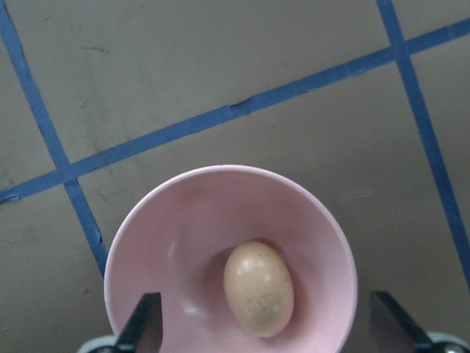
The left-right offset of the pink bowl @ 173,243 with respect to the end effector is 0.055 meters left.
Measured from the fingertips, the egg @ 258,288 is 0.039 meters away.
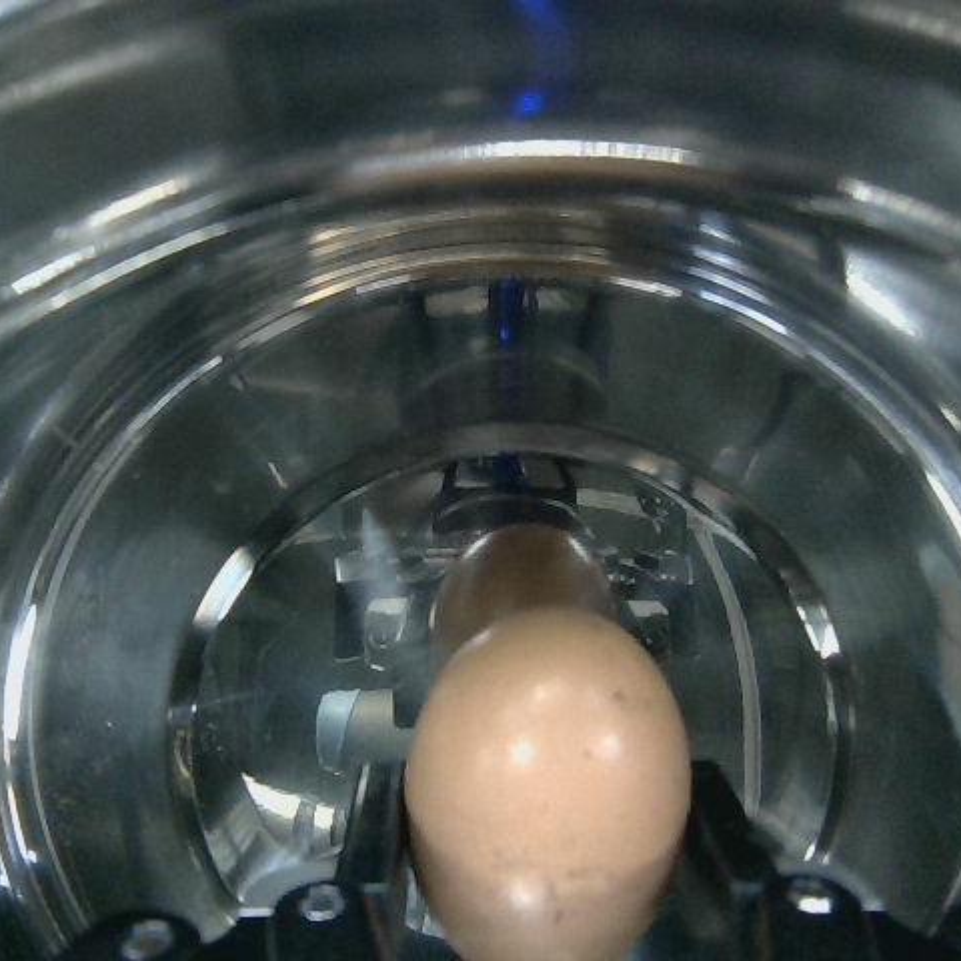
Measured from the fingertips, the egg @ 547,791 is 0.053 meters away.
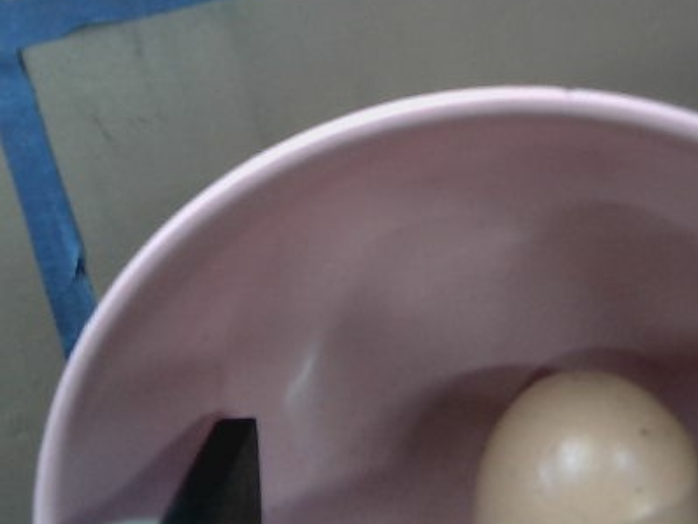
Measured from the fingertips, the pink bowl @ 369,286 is 0.040 meters away.
